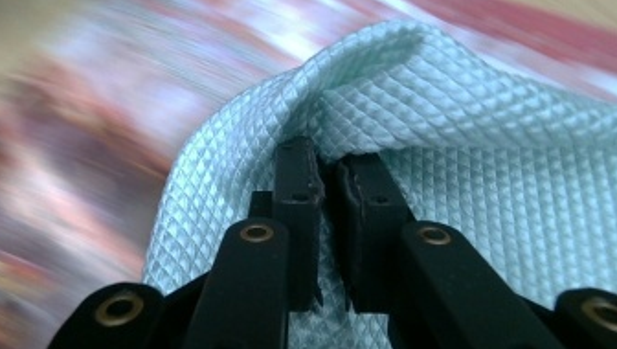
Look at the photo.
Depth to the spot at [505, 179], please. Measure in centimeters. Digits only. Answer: 10.4
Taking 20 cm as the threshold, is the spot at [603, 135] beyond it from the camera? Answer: No
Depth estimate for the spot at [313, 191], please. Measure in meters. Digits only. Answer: 0.080
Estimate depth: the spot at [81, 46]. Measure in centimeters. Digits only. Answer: 13.0
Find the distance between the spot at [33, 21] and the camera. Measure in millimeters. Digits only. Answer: 131
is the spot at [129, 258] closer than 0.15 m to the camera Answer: Yes
